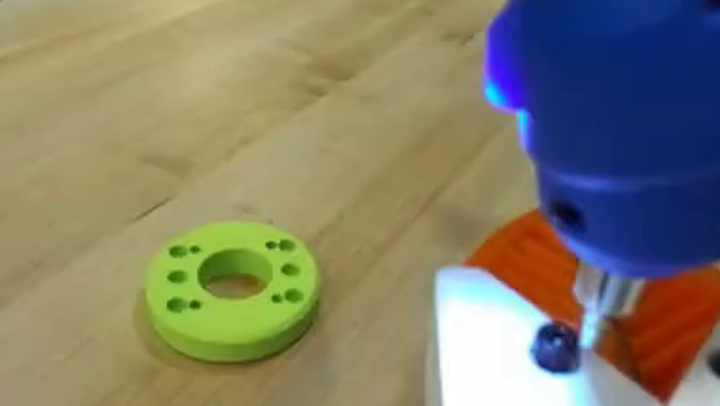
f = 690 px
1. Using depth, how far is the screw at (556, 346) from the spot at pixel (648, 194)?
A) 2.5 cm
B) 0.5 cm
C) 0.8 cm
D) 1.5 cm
A
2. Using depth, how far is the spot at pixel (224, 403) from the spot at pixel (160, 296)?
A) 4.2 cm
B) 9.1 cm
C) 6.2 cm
C
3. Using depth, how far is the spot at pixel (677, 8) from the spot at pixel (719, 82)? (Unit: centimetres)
1.0 cm
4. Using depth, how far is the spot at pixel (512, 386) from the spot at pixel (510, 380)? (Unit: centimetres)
0.1 cm
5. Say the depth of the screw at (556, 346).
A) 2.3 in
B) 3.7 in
B
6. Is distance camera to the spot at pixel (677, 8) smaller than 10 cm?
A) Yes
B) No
A
